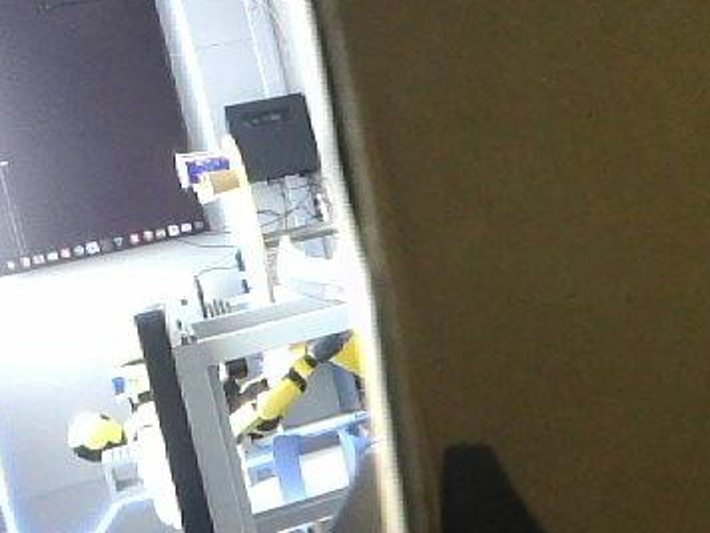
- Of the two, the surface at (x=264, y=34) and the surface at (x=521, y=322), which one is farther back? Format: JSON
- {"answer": "surface at (x=264, y=34)"}
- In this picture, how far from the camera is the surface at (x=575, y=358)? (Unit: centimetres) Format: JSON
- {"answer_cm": 14.6}
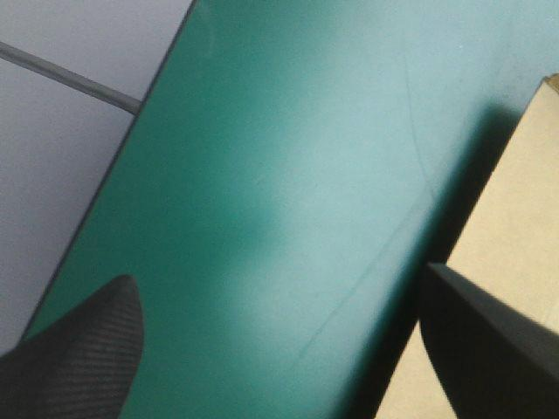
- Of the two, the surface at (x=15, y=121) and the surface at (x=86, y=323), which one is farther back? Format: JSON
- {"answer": "surface at (x=15, y=121)"}
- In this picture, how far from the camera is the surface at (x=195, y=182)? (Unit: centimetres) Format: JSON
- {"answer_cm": 25.7}
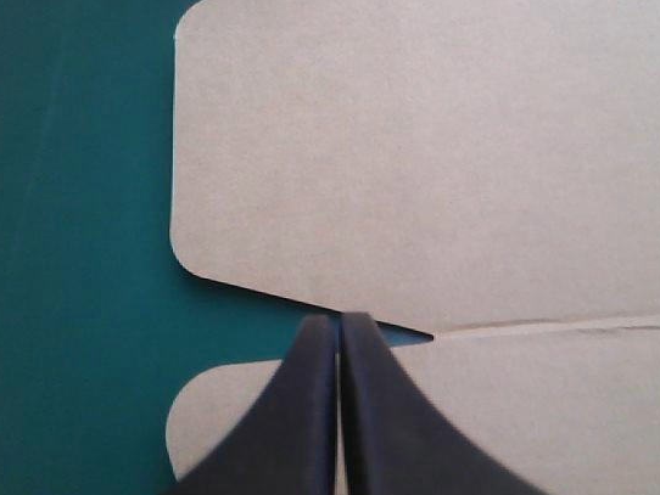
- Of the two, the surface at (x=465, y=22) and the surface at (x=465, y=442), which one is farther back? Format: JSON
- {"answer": "surface at (x=465, y=22)"}
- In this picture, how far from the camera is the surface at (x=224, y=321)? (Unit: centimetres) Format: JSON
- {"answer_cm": 21.8}
